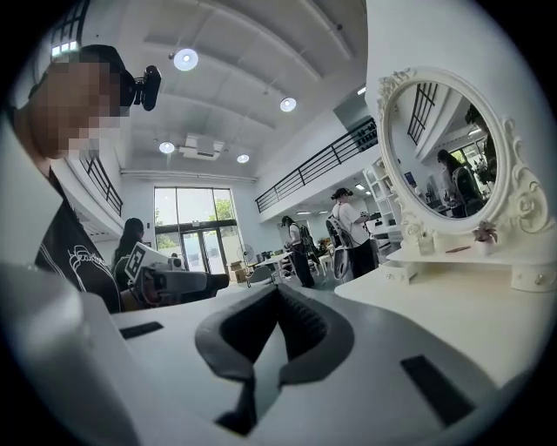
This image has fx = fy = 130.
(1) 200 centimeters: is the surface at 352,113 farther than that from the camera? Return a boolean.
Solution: True
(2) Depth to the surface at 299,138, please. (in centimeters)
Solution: 461.8 centimeters.
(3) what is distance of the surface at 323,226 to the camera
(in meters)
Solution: 6.462 meters.
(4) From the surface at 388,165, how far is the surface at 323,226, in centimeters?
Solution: 622.3 centimeters.
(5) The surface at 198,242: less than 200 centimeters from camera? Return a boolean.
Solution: False
